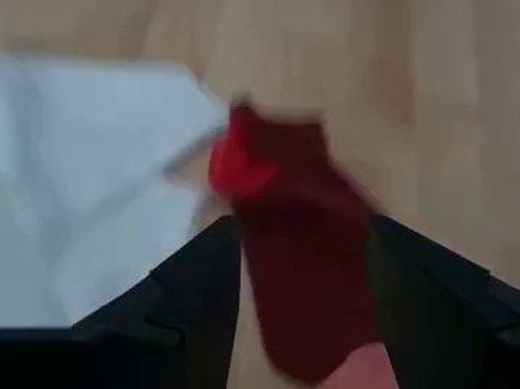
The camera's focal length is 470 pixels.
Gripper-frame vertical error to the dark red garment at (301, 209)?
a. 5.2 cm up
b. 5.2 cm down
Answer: b.
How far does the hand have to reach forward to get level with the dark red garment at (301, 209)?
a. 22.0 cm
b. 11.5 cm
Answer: b.
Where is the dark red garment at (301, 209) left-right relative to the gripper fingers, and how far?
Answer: 1.2 cm right
